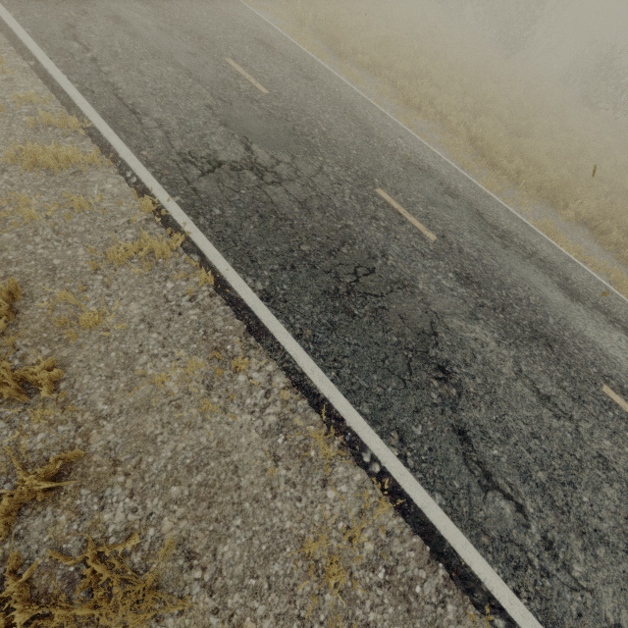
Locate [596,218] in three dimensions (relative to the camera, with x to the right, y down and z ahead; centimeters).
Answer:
(815, -276, 907)

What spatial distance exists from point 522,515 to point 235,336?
3.71 m

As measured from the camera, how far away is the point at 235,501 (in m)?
2.84

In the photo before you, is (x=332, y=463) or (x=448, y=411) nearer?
(x=332, y=463)

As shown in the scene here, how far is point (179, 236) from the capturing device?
164 inches

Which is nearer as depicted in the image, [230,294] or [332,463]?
[332,463]

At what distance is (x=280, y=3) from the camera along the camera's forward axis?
12516mm

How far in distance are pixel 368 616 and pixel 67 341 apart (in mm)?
3768

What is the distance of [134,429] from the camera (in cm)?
292

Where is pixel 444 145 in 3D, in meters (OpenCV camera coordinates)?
(3.78, -4.90, 9.14)

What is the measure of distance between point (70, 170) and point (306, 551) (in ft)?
18.1

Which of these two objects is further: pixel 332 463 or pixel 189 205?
pixel 189 205

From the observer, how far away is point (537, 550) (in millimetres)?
3227

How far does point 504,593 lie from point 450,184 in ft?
24.1

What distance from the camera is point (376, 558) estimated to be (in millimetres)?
2914

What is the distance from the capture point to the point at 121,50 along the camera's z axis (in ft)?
20.3

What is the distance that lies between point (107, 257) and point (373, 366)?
3.51m

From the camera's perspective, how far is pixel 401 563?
2.96 meters

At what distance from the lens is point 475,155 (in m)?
9.67

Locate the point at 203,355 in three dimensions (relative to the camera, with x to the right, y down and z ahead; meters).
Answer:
(-1.23, 0.47, 3.51)

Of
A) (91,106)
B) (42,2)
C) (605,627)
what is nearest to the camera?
(605,627)

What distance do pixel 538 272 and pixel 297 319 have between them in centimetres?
533

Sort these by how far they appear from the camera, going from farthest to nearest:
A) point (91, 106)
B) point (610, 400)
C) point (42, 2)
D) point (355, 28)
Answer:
1. point (355, 28)
2. point (42, 2)
3. point (91, 106)
4. point (610, 400)
